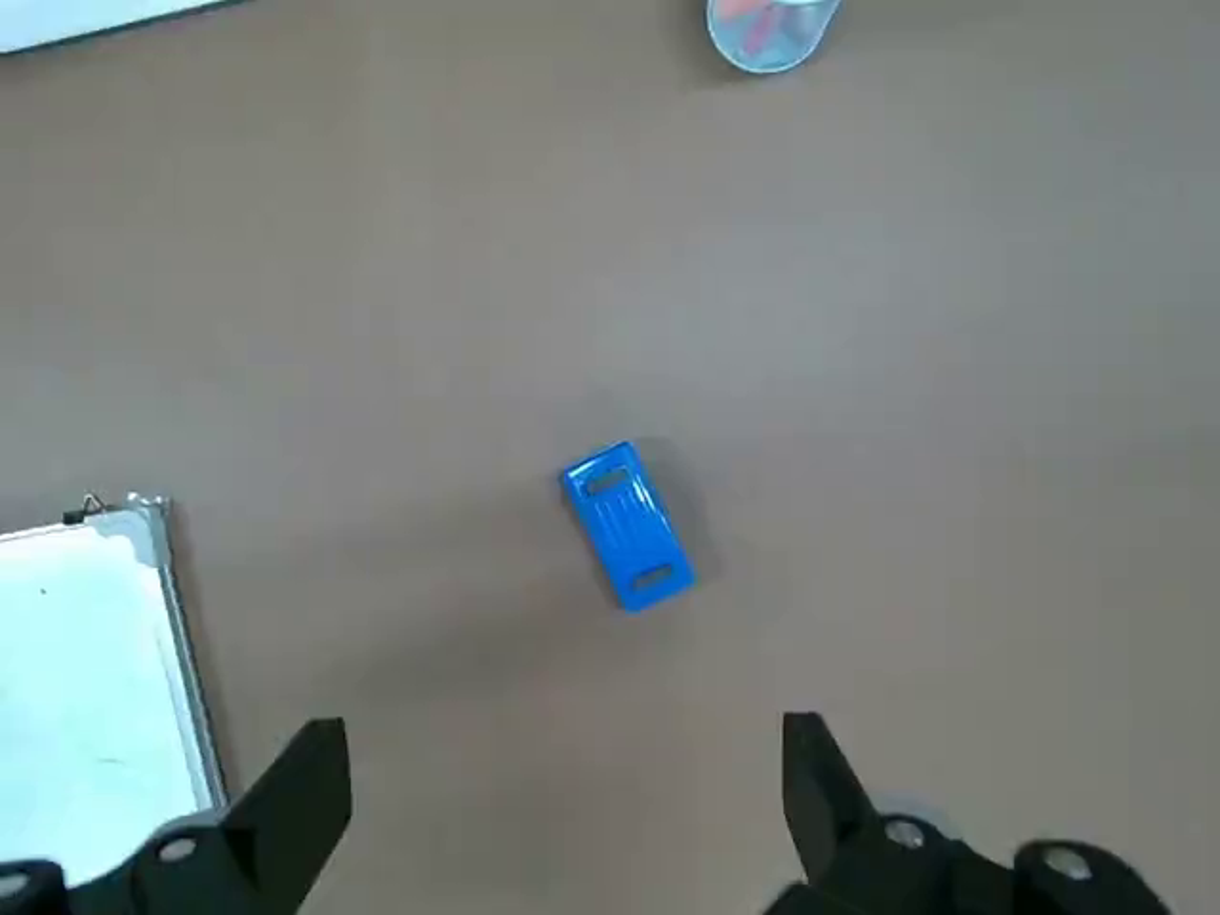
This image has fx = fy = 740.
Before the grasp: does the blue eraser fit within a 100 millimetres grip aperture? (Y/N)
=> Y.
How far apart, point to point, are the blue eraser at (x=628, y=528) and the whiteboard at (x=96, y=668) (millimeters)?
=> About 406 millimetres.
